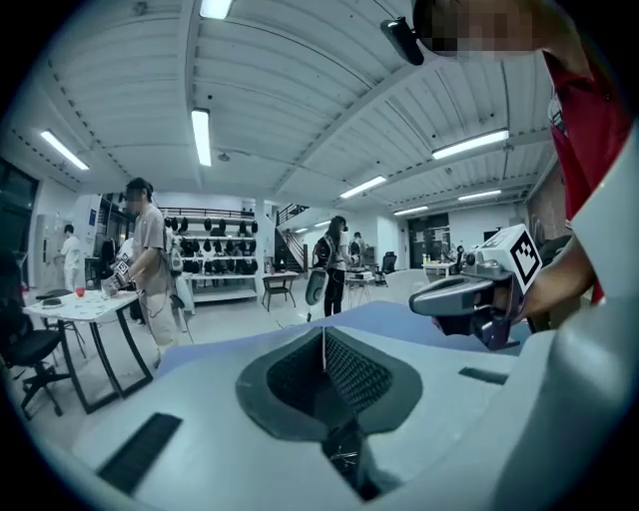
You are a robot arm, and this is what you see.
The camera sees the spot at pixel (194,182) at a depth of 291 cm.
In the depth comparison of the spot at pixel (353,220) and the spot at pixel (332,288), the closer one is the spot at pixel (332,288).
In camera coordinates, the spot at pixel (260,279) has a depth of 338 cm.
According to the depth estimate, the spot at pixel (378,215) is 486 cm from the camera.
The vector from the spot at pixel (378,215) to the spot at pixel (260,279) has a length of 418 cm.
